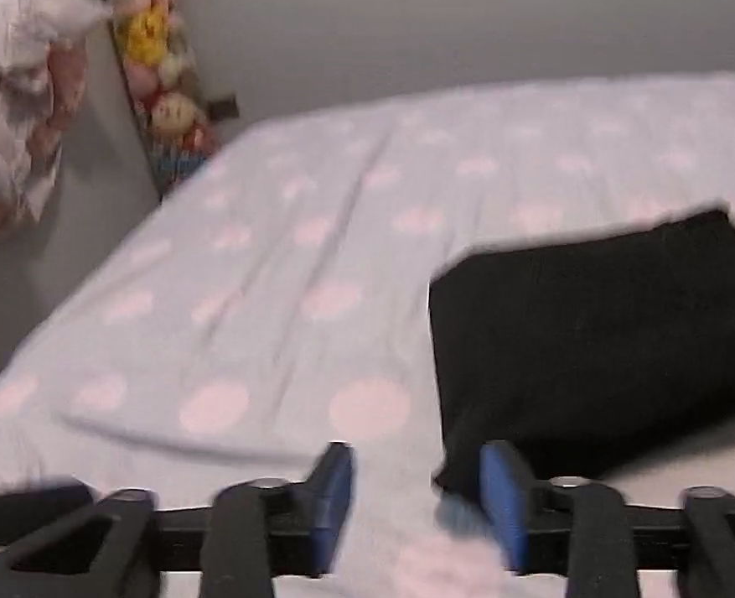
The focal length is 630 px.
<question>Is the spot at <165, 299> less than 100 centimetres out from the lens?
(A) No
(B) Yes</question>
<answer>(B) Yes</answer>
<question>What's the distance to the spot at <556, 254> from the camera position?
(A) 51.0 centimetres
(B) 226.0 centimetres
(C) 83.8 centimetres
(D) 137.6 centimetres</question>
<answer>(A) 51.0 centimetres</answer>
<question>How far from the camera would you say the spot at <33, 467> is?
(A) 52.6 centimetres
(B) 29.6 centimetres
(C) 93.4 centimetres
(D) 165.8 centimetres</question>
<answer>(A) 52.6 centimetres</answer>
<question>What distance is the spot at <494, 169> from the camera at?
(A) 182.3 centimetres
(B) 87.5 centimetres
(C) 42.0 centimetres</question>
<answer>(B) 87.5 centimetres</answer>
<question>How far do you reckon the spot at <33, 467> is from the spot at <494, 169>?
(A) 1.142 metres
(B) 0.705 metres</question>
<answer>(B) 0.705 metres</answer>
